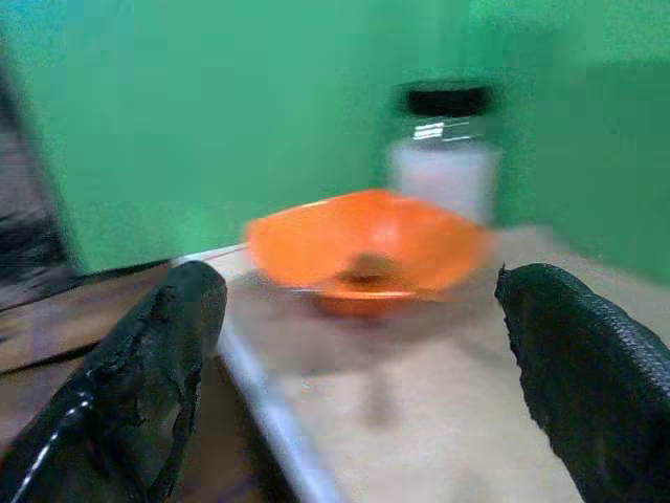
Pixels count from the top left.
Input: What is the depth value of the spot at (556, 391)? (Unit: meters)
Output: approximately 0.078 m
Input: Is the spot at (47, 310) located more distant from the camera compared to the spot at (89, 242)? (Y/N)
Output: Y
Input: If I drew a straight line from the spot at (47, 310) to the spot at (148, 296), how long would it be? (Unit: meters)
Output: approximately 0.831 m
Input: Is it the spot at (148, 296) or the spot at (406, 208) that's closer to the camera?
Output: the spot at (148, 296)
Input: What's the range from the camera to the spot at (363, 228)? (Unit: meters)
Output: approximately 0.430 m
